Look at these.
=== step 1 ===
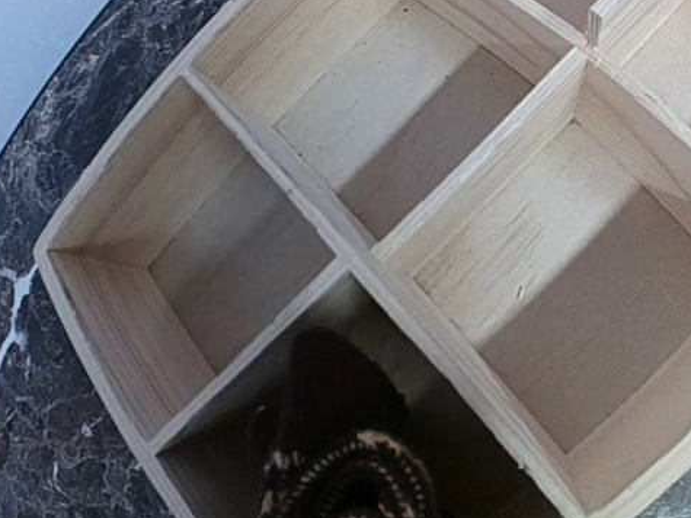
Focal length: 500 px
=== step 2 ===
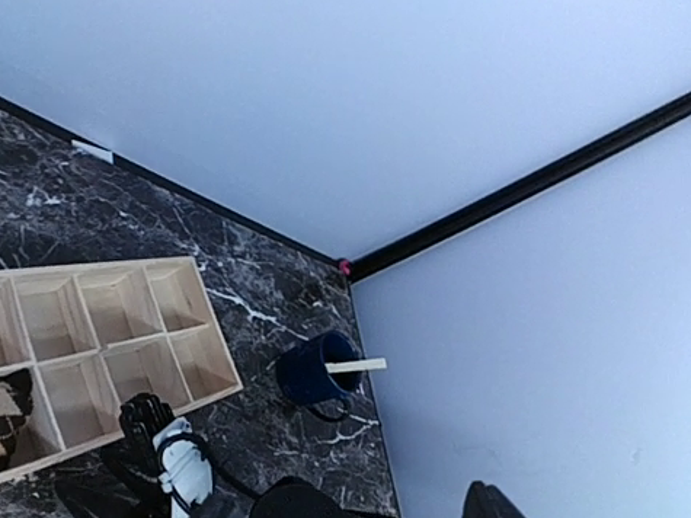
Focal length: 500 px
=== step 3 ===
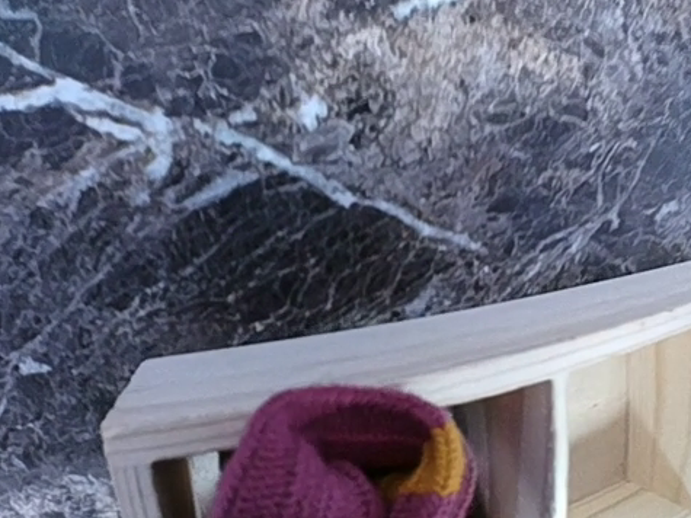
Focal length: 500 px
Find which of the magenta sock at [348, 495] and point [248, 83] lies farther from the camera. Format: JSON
{"value": "point [248, 83]"}
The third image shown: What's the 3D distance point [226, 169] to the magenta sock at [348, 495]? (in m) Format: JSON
{"value_m": 0.086}
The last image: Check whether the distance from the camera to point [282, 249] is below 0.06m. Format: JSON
{"value": false}
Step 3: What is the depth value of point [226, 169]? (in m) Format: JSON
{"value_m": 0.123}
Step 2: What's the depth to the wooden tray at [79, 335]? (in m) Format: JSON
{"value_m": 0.418}
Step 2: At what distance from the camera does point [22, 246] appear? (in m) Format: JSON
{"value_m": 0.417}
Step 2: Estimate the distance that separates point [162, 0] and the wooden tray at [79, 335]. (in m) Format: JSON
{"value_m": 0.338}
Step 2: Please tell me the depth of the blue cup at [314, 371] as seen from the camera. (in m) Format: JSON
{"value_m": 0.634}
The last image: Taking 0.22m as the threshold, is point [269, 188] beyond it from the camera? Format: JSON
{"value": false}
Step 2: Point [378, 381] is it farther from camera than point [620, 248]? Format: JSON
{"value": true}
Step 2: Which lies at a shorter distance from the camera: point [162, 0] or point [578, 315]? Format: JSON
{"value": "point [162, 0]"}
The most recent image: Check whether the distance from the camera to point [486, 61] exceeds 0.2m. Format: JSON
{"value": false}
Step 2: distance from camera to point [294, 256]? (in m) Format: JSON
{"value_m": 0.840}
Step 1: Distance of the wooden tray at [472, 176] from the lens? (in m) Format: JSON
{"value_m": 0.106}
